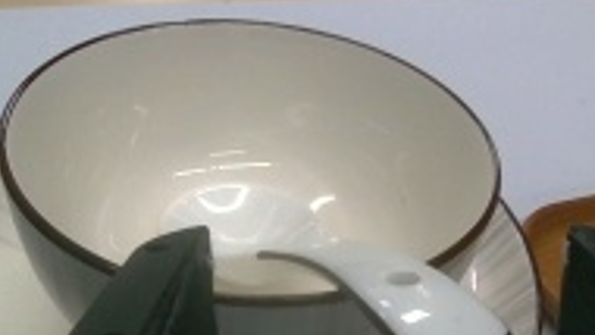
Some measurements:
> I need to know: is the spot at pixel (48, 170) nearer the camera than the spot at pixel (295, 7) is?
Yes.
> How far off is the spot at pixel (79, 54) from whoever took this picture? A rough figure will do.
~7in.
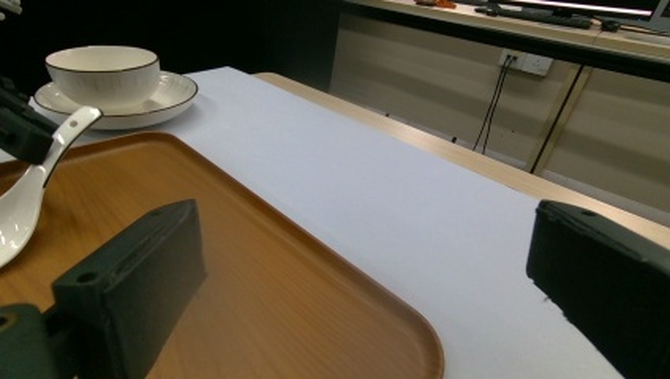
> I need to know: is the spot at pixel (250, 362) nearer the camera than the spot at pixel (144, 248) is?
No.
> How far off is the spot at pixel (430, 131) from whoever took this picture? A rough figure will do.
~61in.
